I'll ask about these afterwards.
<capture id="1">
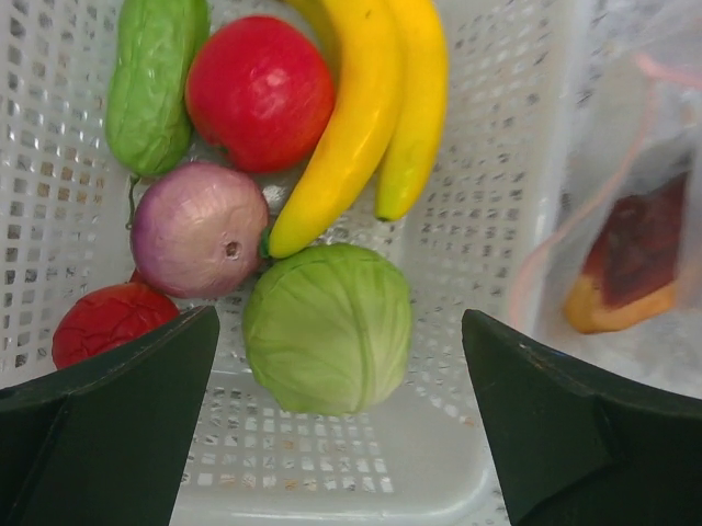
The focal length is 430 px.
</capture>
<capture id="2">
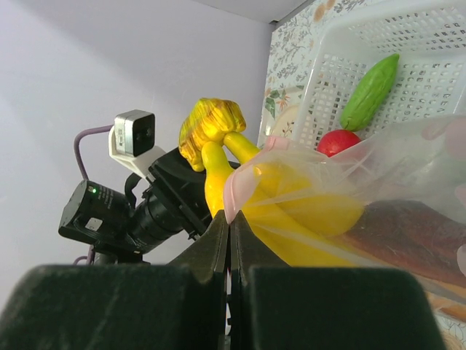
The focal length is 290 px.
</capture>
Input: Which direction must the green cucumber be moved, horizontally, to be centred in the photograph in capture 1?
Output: Right.
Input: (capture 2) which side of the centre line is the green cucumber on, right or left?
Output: Right.
